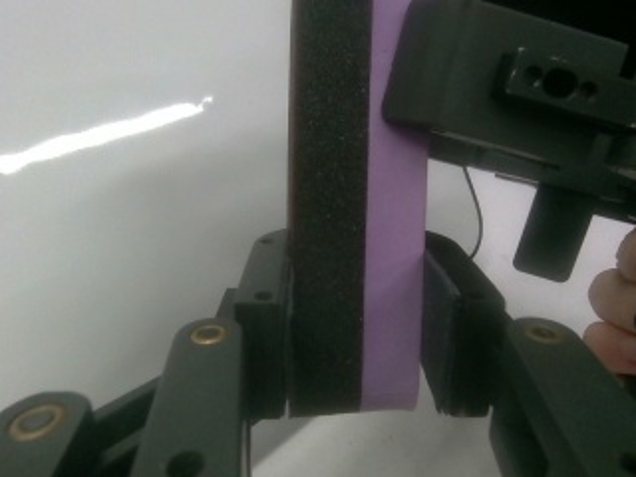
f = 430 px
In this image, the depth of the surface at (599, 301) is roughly 14.8 centimeters.
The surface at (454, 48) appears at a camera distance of 8.0 centimeters.
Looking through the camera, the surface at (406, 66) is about 8.0 centimeters away.
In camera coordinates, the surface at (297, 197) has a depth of 7.7 centimeters.
